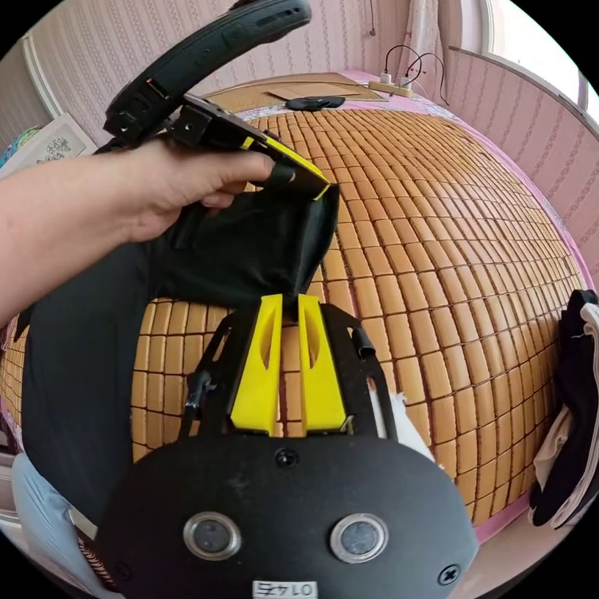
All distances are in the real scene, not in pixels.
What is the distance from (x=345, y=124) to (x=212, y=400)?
0.592 meters

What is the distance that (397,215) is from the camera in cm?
24.5

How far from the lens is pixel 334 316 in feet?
0.328

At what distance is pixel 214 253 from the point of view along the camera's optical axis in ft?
0.759

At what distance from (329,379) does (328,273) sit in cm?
15.7

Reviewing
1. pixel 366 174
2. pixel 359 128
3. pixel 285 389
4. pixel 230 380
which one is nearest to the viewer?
pixel 230 380

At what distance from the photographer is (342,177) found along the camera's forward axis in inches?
11.35

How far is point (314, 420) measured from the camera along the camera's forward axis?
0.059 metres

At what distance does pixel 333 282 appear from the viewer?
0.692 ft

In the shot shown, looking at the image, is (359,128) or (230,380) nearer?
(230,380)

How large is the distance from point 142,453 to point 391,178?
0.503 m

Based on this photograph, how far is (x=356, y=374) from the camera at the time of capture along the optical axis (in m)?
0.073

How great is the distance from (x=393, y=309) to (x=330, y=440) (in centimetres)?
16.9

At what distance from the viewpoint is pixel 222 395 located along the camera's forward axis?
0.063 metres

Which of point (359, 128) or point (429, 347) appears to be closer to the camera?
point (429, 347)

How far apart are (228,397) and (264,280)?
0.509 ft

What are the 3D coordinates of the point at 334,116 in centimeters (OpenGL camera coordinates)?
(10.3, 50.2, -43.1)

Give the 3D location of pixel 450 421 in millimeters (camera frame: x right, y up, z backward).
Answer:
(139, -111, -141)

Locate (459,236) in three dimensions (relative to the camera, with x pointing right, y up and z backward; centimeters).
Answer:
(21.9, 8.4, -22.4)

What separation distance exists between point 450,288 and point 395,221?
4.27 inches

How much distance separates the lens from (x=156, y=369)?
18.6cm

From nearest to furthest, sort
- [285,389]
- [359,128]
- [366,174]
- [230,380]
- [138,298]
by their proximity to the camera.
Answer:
1. [230,380]
2. [285,389]
3. [138,298]
4. [366,174]
5. [359,128]

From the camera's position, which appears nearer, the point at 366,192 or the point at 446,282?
the point at 446,282
